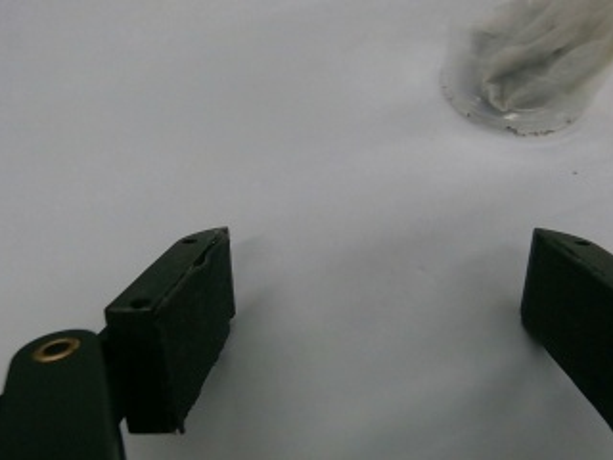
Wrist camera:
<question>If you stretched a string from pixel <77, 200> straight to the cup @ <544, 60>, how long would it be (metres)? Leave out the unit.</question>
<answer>0.144</answer>
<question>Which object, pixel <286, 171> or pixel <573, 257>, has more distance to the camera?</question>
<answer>pixel <286, 171></answer>
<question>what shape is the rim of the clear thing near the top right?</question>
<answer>its visible rim is curved, like part of a circle.</answer>
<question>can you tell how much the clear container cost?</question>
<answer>no, i can't tell its price from a photo.</answer>
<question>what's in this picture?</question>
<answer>two black gripper fingers are over a plain whitish surface, with a clear container holding some crumpled greyish material at the top right.</answer>
